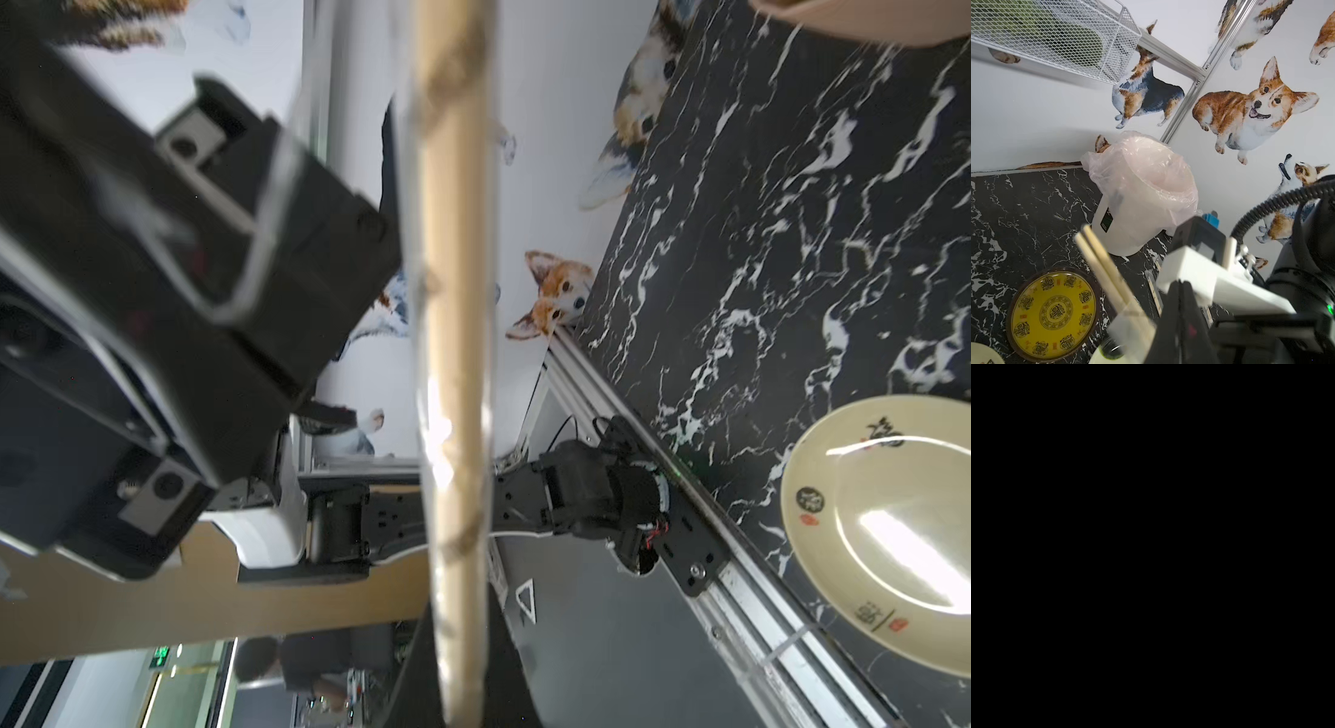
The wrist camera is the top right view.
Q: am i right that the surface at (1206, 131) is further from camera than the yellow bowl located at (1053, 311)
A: Yes.
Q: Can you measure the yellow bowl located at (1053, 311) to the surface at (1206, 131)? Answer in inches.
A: 27.4
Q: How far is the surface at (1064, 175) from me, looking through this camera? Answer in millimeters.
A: 655
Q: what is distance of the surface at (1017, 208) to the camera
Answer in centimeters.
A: 51.7
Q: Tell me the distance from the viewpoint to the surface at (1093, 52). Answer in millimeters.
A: 384
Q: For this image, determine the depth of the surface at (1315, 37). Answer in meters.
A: 0.527
